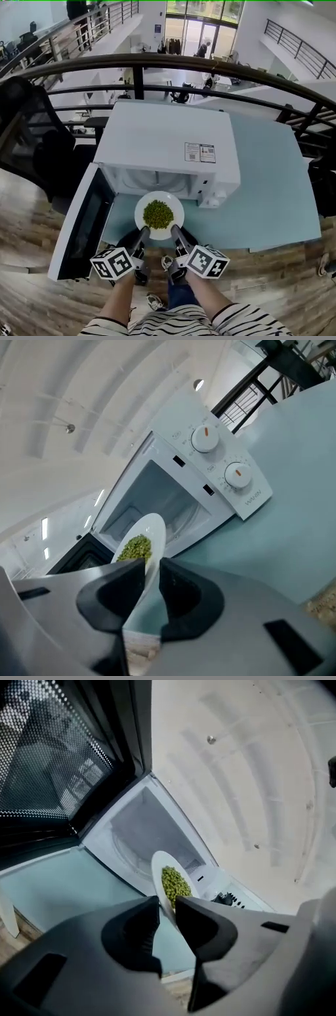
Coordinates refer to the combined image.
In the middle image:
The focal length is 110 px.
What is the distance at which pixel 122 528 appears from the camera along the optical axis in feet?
1.396

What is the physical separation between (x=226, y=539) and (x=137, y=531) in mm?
185

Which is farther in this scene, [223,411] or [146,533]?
[223,411]

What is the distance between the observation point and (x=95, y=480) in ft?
8.939

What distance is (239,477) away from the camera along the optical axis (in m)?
0.154

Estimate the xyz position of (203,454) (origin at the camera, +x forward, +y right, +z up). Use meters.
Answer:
(0.158, 0.056, 0.082)

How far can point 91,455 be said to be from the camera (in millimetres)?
3063

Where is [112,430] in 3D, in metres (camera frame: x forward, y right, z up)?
(3.014, -1.851, 2.702)

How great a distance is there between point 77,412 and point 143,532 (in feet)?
11.235

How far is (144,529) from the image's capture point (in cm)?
15.6

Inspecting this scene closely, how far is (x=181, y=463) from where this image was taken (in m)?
0.198

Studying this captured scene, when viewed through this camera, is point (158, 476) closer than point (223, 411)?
Yes

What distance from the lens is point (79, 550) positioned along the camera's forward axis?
0.801ft

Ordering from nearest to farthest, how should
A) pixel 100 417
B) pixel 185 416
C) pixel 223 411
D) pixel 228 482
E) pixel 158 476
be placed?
pixel 185 416, pixel 228 482, pixel 158 476, pixel 223 411, pixel 100 417

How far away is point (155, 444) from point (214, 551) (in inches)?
9.76

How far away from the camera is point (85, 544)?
0.866 feet

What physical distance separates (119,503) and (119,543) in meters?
0.169

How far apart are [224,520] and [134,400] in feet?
14.480

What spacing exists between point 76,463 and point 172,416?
3647mm

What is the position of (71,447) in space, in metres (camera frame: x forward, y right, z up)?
(2.183, -2.720, 1.744)

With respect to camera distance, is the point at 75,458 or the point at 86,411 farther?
the point at 75,458

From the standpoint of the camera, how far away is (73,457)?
2.356 m

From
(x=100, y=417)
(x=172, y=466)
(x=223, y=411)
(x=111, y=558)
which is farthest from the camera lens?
(x=100, y=417)
